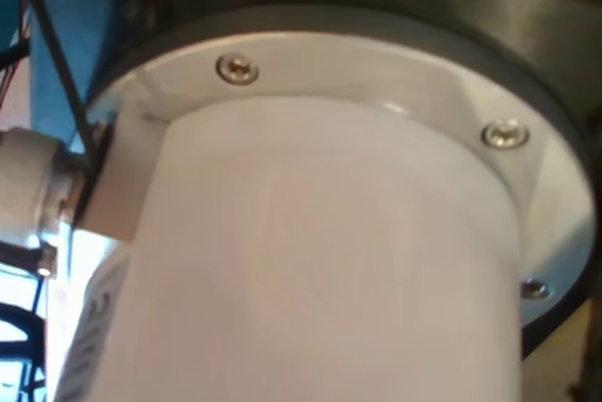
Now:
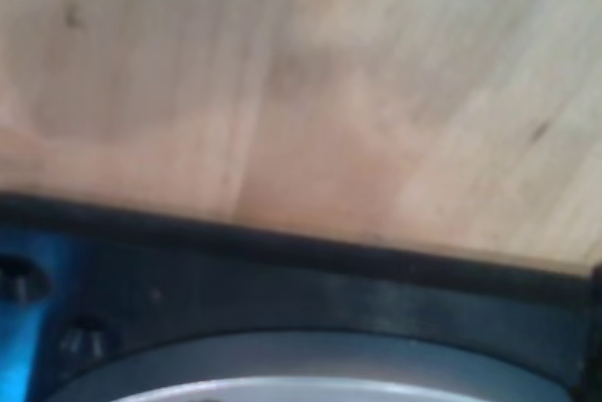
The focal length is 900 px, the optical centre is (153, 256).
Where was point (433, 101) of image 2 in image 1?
out of view
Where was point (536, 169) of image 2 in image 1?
out of view
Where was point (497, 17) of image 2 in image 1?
out of view
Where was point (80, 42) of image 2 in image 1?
out of view
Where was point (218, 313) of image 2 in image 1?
out of view
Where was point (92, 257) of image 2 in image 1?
out of view
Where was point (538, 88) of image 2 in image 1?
out of view
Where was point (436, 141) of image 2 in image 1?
out of view
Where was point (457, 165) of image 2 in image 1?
out of view
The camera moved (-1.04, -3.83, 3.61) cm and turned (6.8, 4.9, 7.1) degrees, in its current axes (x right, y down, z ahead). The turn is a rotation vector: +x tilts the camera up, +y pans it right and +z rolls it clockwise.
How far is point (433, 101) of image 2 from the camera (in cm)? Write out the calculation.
Same point in image 1: out of view, so can't triangulate
Depth by eye ≈ 10.4 cm
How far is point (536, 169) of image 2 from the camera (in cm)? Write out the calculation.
Same point in image 1: out of view, so can't triangulate
Depth by eye ≈ 11.1 cm
